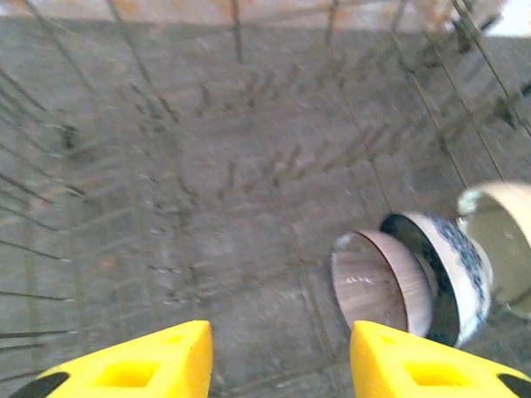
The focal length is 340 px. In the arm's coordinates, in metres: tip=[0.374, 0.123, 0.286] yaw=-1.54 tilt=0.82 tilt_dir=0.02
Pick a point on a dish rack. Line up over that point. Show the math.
Dish rack: at (187, 166)
Where the gripper would land: (281, 339)
Offset right in the image ≈ -0.110 m
Offset up in the image ≈ 0.192 m
Image right, in the arm's axes = (cos(yaw), sin(yaw)) = (cos(-1.54), sin(-1.54)) = (0.031, -1.000)
Image up, in the arm's axes = (-sin(yaw), cos(yaw)) = (1.000, 0.031)
Move = offset right × image right + offset up × image up = -0.110 × (0.031, -1.000) + 0.192 × (1.000, 0.031) = (0.189, 0.116) m
Target = tip + move = (0.374, 0.123) + (0.189, 0.116) = (0.563, 0.239) m
Length of the move = √(0.189² + 0.116²) = 0.222 m
Lined up before the move (within 0.02 m)? 0.222 ≥ 0.02, so no
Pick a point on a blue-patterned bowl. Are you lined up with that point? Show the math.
Blue-patterned bowl: at (458, 261)
Where the gripper would land: (281, 339)
Offset right in the image ≈ 0.124 m
Offset up in the image ≈ 0.049 m
Image right, in the arm's axes = (cos(yaw), sin(yaw)) = (cos(-1.54), sin(-1.54)) = (0.031, -1.000)
Image up, in the arm's axes = (-sin(yaw), cos(yaw)) = (1.000, 0.031)
Move = offset right × image right + offset up × image up = 0.124 × (0.031, -1.000) + 0.049 × (1.000, 0.031) = (0.053, -0.122) m
Target = tip + move = (0.374, 0.123) + (0.053, -0.122) = (0.427, 0.001) m
Length of the move = √(0.053² + (-0.122)²) = 0.133 m
Lined up (within 0.02 m)? 0.133 ≥ 0.02, so no
